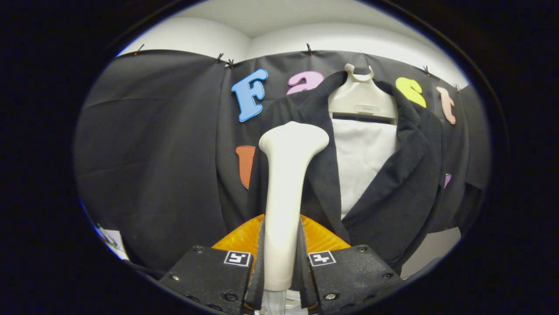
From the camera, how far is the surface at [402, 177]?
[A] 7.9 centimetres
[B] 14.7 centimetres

[B]

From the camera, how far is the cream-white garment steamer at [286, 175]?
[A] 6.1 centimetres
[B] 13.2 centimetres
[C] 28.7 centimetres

[B]

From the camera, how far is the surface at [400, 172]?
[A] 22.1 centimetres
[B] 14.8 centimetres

[B]

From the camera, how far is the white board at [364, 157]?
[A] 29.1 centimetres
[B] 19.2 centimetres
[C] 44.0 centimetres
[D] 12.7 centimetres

[B]

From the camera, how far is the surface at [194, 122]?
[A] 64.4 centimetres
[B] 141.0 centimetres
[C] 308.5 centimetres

[A]

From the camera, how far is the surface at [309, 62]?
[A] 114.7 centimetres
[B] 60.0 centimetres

[B]

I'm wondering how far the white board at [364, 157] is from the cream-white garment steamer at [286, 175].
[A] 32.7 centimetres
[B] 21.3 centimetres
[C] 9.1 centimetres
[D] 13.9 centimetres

[D]

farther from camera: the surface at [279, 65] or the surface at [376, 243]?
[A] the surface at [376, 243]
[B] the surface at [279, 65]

[B]

